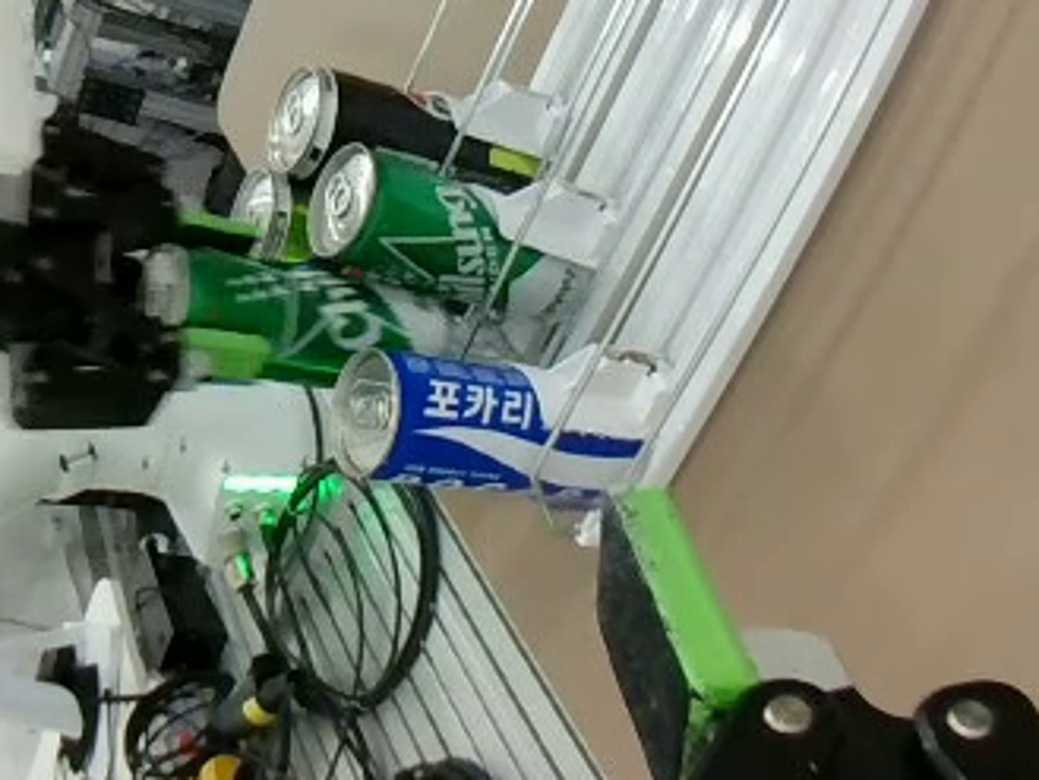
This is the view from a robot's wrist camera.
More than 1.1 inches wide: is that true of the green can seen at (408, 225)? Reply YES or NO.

YES

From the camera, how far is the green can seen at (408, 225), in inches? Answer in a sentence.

Seen from the camera, the green can seen at (408, 225) lies at a depth of 19.1 inches.

